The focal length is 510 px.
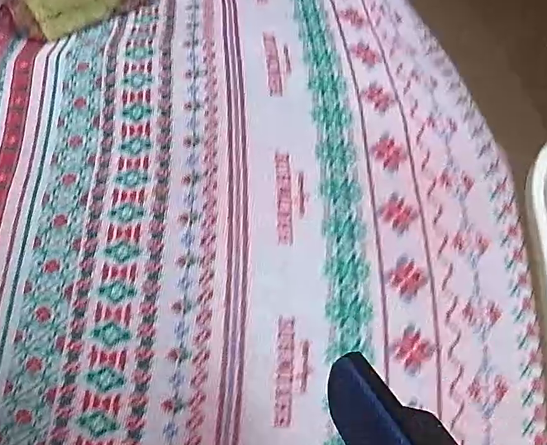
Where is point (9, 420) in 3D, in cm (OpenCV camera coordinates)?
(-9.9, 8.0, 16.9)

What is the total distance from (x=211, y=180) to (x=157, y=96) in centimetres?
5.6

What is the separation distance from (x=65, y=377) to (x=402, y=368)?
5.11 inches

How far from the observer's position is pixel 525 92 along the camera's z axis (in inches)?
23.31

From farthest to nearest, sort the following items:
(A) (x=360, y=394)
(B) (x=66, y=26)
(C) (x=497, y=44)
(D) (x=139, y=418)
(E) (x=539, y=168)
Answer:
(C) (x=497, y=44)
(B) (x=66, y=26)
(E) (x=539, y=168)
(D) (x=139, y=418)
(A) (x=360, y=394)

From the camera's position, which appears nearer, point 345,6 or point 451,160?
point 451,160

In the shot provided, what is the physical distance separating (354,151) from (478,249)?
69 millimetres

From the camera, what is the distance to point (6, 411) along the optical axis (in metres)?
0.171

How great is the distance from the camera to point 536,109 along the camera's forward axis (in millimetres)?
580

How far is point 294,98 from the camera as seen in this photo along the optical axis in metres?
0.234

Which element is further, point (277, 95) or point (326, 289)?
point (277, 95)

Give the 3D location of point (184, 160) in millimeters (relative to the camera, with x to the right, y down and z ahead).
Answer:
(-39, -28, 223)

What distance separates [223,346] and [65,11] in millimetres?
207

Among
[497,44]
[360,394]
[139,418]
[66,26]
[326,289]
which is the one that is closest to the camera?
[360,394]

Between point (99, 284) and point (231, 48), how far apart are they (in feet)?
0.444

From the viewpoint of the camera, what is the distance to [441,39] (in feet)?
2.073

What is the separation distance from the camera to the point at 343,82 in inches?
9.29

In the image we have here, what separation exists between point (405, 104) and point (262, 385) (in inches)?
5.64

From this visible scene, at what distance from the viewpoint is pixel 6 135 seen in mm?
237

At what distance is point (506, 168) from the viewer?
23.8 cm

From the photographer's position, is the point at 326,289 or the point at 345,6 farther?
the point at 345,6

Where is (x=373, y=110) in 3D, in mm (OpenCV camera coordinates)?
(48, -51, 231)

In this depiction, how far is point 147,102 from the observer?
0.777 ft
